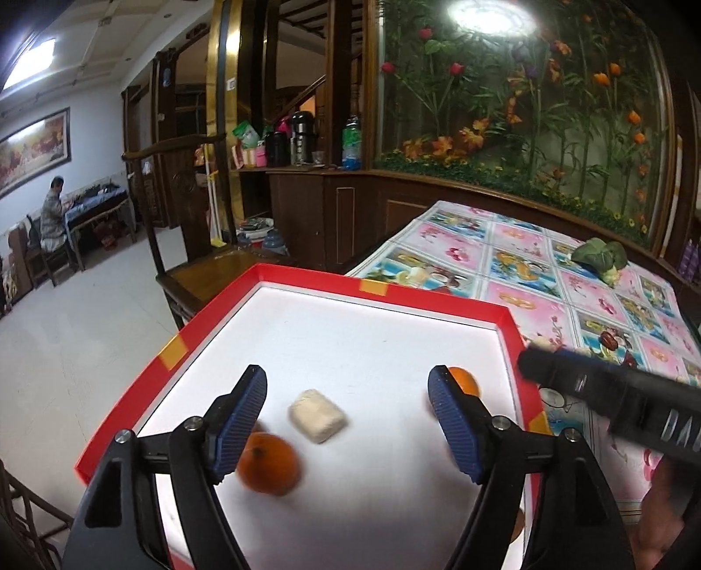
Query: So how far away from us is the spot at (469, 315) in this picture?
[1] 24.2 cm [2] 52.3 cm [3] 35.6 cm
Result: [1] 24.2 cm
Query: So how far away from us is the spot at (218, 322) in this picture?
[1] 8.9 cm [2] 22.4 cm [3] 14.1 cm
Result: [2] 22.4 cm
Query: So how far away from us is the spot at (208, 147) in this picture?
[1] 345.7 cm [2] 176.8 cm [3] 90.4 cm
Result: [2] 176.8 cm
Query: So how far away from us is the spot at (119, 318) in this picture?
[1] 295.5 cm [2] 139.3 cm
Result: [2] 139.3 cm
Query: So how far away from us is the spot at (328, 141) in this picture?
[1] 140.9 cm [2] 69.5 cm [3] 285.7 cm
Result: [1] 140.9 cm
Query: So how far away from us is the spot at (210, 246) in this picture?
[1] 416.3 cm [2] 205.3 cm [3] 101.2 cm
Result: [3] 101.2 cm
